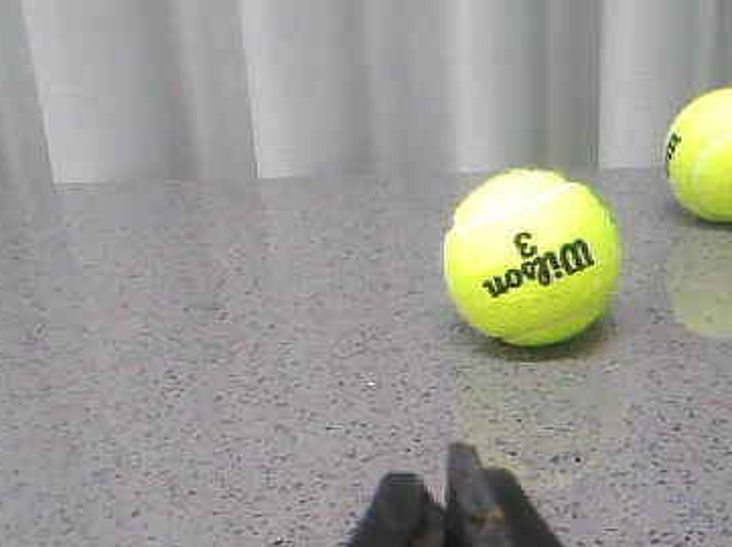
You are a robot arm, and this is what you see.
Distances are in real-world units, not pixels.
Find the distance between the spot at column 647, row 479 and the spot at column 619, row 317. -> 5.1 in.
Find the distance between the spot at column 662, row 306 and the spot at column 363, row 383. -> 5.5 in.
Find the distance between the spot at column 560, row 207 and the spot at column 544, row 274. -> 1.1 in.
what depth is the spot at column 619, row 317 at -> 16.2 in.
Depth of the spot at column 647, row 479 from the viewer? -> 11.4 in.
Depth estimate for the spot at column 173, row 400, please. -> 14.8 in.
